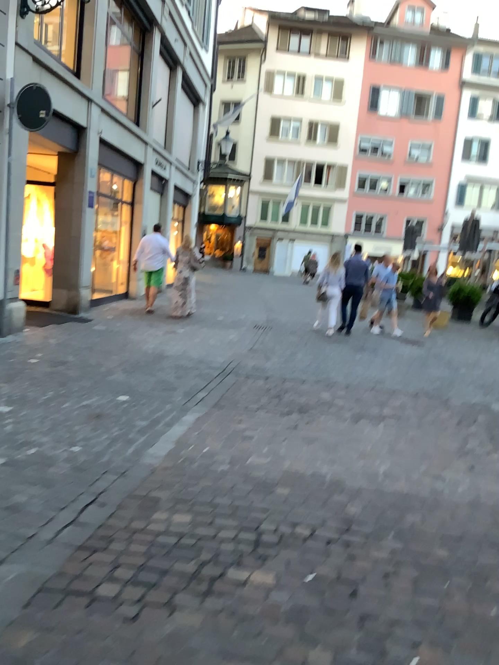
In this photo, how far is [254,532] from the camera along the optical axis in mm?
2688

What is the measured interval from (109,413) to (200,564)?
225 centimetres

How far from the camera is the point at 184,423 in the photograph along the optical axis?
14.4 ft

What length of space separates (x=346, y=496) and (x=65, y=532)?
157cm

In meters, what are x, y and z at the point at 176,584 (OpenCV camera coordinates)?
(-0.29, 1.04, 2.21)

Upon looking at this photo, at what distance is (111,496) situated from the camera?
299cm

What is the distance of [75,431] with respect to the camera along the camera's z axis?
3896 millimetres

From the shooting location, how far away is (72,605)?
6.68ft

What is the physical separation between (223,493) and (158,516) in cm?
46

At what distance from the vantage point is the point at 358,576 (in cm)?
237

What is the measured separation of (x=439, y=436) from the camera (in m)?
4.69

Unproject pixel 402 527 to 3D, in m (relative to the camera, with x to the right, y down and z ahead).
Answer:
(0.81, 1.06, 2.90)

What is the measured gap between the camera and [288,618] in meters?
2.04

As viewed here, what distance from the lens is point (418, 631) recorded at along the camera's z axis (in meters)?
2.04

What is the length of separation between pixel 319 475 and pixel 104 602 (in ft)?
5.81

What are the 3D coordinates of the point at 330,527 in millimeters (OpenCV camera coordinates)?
(416, 1031, 2811)
